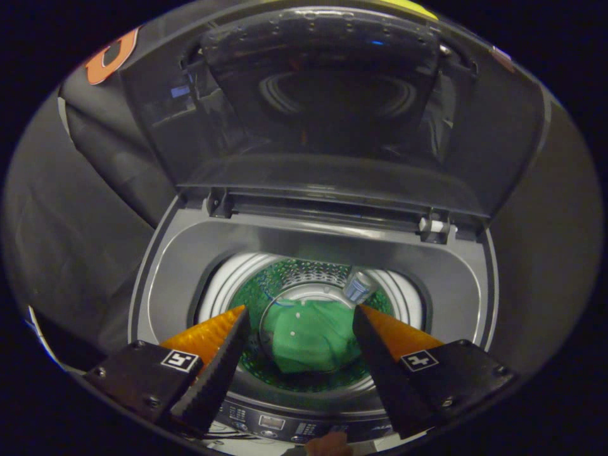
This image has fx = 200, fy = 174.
Q: How far is the spot at pixel (468,196) from where the picture was taken, in m? Roughly is fine.
A: 0.15m
Q: distance from camera to the spot at pixel (387,125), in m? Roughly is fine.
A: 0.13m
Q: Depth of the spot at pixel (179,220) from the viewer, in m? Roughly is fine.
A: 0.24m
